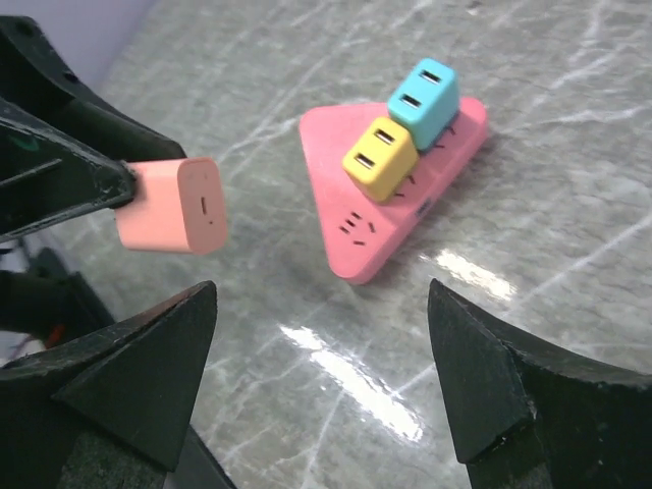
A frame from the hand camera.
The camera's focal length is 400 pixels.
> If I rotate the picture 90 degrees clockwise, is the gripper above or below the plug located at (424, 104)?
above
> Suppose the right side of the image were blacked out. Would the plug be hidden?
yes
